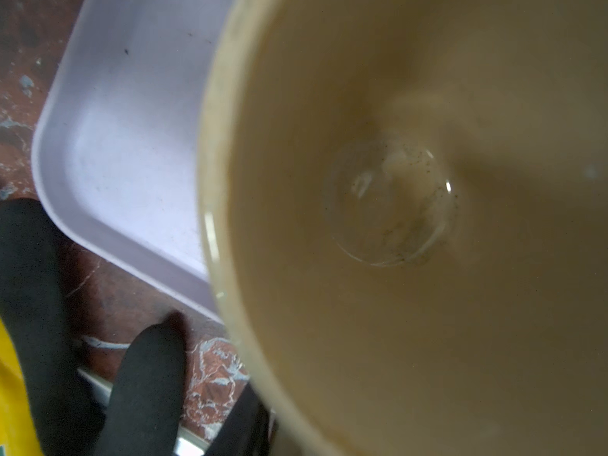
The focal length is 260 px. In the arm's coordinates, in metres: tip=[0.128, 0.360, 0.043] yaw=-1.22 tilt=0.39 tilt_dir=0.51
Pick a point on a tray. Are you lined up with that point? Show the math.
Tray: at (116, 131)
Spot straight below the gripper: (310, 331)
Error right in the image ≈ -0.089 m
Error up in the image ≈ 0.089 m
Image right, in the arm's axes = (cos(yaw), sin(yaw)) = (cos(-1.22), sin(-1.22)) = (0.344, -0.939)
Image up, in the arm's axes = (-sin(yaw), cos(yaw)) = (0.939, 0.344)
Move = error right · image right + error up · image up = -0.089 · (0.344, -0.939) + 0.089 · (0.939, 0.344) = (0.053, 0.114) m
New position = tip + move = (0.128, 0.360) + (0.053, 0.114) = (0.181, 0.474) m
Length of the move = √(0.053² + 0.114²) = 0.126 m
Lined up (within 0.02 m)? 0.126 ≥ 0.02, so no
